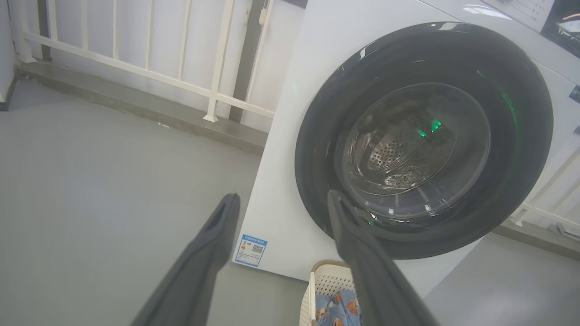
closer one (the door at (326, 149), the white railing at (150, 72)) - the door
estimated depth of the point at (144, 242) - 62 cm
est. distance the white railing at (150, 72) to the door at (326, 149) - 126 cm
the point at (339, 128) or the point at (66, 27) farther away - the point at (66, 27)
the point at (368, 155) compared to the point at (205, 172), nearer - the point at (368, 155)
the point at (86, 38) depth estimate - 113 cm
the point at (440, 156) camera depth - 49 cm
